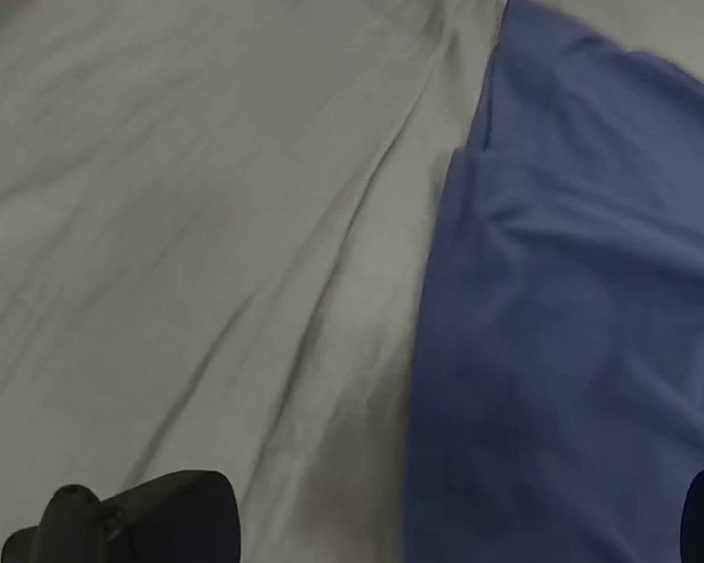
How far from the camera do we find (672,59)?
0.848ft

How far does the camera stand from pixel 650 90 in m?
0.223

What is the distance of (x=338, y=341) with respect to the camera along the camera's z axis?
0.497ft

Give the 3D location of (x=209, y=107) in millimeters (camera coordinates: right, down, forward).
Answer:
(-72, -82, 198)

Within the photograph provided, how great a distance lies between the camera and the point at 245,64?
0.212 meters

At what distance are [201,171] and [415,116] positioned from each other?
10.2 cm

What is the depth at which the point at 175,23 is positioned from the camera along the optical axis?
0.756ft

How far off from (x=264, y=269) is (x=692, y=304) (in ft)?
0.624

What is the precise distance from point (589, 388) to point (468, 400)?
0.049 metres

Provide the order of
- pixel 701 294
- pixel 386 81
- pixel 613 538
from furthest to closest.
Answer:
pixel 386 81
pixel 701 294
pixel 613 538

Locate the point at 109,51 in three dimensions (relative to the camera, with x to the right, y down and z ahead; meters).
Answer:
(-0.153, -0.132, 0.219)

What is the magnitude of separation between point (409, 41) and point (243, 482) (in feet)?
0.761

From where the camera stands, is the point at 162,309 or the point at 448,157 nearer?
the point at 162,309

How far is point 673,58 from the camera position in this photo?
0.854ft

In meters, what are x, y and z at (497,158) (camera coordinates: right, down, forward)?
(0.065, -0.057, 0.189)

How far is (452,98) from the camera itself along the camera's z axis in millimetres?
206

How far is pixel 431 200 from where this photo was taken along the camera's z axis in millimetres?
178

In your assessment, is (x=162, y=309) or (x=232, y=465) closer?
(x=232, y=465)

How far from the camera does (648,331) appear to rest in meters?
0.154

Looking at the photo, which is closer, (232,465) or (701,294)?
(232,465)

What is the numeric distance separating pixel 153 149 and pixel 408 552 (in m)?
0.191

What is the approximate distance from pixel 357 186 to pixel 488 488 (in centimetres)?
12.7

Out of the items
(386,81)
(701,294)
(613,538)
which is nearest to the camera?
(613,538)
